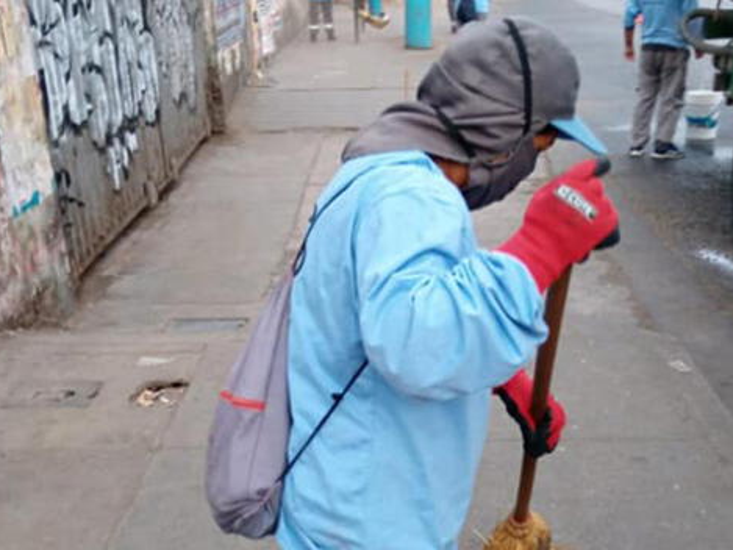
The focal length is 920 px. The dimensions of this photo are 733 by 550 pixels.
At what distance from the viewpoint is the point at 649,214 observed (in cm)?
700

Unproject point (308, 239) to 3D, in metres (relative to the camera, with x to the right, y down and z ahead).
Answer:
(-0.10, -0.06, 1.67)

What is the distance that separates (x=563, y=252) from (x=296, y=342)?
0.51 meters

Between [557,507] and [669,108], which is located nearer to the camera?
[557,507]

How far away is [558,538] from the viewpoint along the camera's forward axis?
3046mm

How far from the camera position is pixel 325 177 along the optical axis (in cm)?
834

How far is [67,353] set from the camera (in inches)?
177

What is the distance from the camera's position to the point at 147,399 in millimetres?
4080

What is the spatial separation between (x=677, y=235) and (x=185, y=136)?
15.1 ft

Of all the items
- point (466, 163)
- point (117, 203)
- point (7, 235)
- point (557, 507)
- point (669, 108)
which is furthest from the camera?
point (669, 108)

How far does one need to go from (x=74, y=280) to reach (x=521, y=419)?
4.03 m

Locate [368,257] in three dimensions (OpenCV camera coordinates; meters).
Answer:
(0.00, -0.03, 1.48)

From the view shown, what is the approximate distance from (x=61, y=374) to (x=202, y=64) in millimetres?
5926

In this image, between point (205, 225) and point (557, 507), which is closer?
point (557, 507)

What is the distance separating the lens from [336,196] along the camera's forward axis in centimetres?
162

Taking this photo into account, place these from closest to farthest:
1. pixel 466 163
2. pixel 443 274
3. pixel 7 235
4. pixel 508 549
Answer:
1. pixel 443 274
2. pixel 466 163
3. pixel 508 549
4. pixel 7 235

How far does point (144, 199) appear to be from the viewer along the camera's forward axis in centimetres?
729

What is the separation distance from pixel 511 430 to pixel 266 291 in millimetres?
2336

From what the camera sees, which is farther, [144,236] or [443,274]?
[144,236]

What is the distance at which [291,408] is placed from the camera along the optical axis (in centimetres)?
173

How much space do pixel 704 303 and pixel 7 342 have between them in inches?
149

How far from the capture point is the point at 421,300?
4.62ft

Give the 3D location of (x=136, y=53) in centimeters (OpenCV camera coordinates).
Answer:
(-175, -169, 708)
